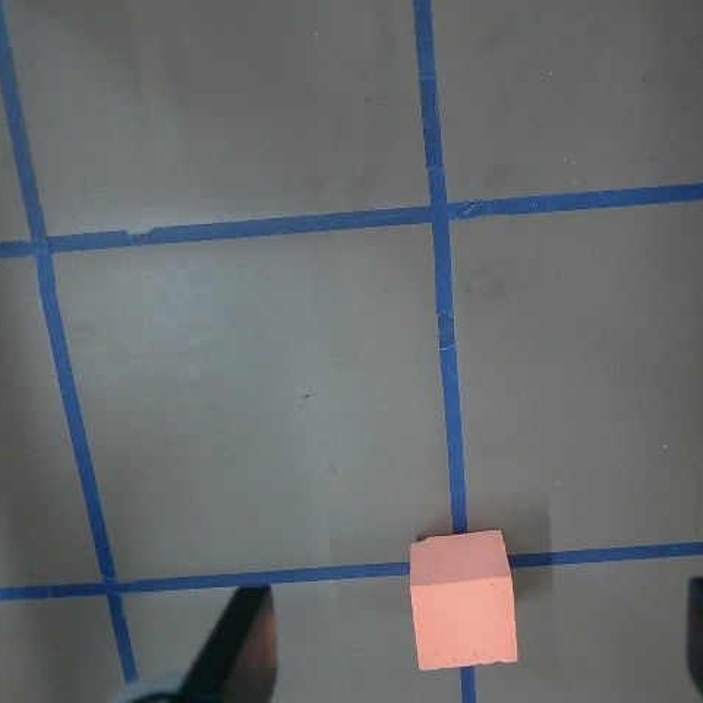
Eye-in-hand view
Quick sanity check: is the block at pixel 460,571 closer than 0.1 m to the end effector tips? No.
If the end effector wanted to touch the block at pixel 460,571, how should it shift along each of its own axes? Right 0.008 m, down 0.100 m, forward 0.248 m.
